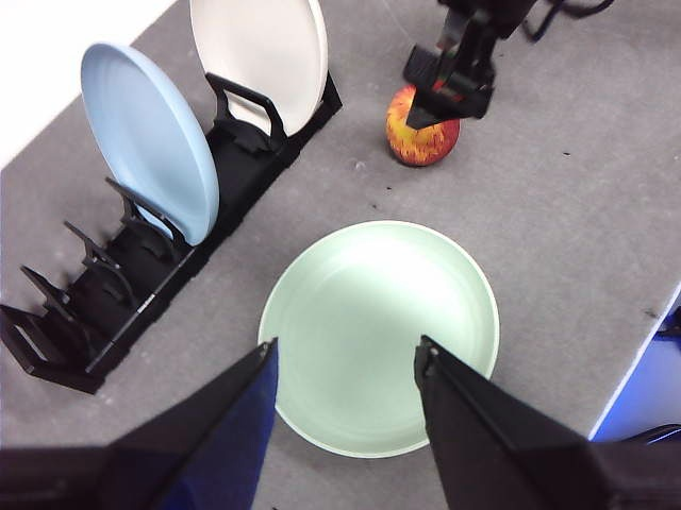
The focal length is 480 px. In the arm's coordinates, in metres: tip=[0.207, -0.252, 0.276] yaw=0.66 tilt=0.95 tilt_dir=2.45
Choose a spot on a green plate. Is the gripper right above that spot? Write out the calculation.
Green plate: pixel (351, 308)
Where the gripper would land: (456, 481)
Offset right in the picture ≈ -0.073 m
Offset up in the picture ≈ 0.143 m
Picture right, in the arm's axes = (cos(yaw), sin(yaw)) = (cos(0.66), sin(0.66)) = (0.790, 0.613)
Picture up, in the arm's axes = (-sin(yaw), cos(yaw)) = (-0.613, 0.790)
Move = offset right * picture right + offset up * picture up = -0.073 * (0.790, 0.613) + 0.143 * (-0.613, 0.790) = (-0.145, 0.068) m
Goal = tip + move = (0.207, -0.252) + (-0.145, 0.068) = (0.062, -0.184) m
Length of the move = sqrt((-0.145)^2 + 0.068^2) = 0.160 m
Lined up (within 0.02 m)? 0.160 >= 0.02, so no
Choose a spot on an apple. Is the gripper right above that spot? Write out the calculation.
Apple: pixel (417, 148)
Where the gripper would land: (456, 481)
Offset right in the picture ≈ 0.005 m, ignoring height (the point only appears left of the landing spot because of the viewpoint)
Offset up in the picture ≈ 0.275 m
Picture right, in the arm's axes = (cos(yaw), sin(yaw)) = (cos(0.66), sin(0.66)) = (0.790, 0.613)
Picture up, in the arm's axes = (-sin(yaw), cos(yaw)) = (-0.613, 0.790)
Move = offset right * picture right + offset up * picture up = 0.005 * (0.790, 0.613) + 0.275 * (-0.613, 0.790) = (-0.165, 0.220) m
Goal = tip + move = (0.207, -0.252) + (-0.165, 0.220) = (0.042, -0.032) m
Length of the move = sqrt((-0.165)^2 + 0.220^2) = 0.275 m
Lined up (within 0.02 m)? 0.275 >= 0.02, so no
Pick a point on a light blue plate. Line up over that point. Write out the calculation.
Light blue plate: pixel (147, 132)
Where the gripper would land: (456, 481)
Offset right in the picture ≈ -0.253 m
Offset up in the picture ≈ 0.315 m
Picture right, in the arm's axes = (cos(yaw), sin(yaw)) = (cos(0.66), sin(0.66)) = (0.790, 0.613)
Picture up, in the arm's axes = (-sin(yaw), cos(yaw)) = (-0.613, 0.790)
Move = offset right * picture right + offset up * picture up = -0.253 * (0.790, 0.613) + 0.315 * (-0.613, 0.790) = (-0.393, 0.094) m
Goal = tip + move = (0.207, -0.252) + (-0.393, 0.094) = (-0.186, -0.158) m
Length of the move = sqrt((-0.393)^2 + 0.094^2) = 0.404 m
Lined up already (within 0.02 m)? 0.404 >= 0.02, so no
